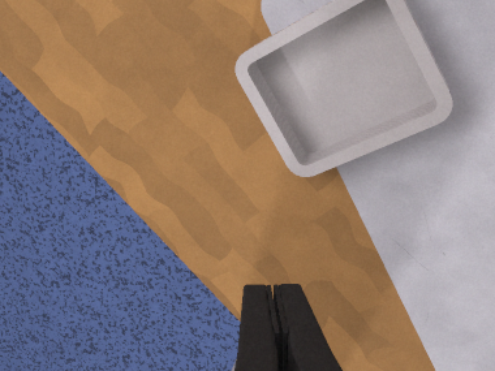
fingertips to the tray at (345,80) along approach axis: 22.5 cm
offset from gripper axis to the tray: right: 6.8 cm / up: 1.6 cm
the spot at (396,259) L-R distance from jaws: right: 11.1 cm
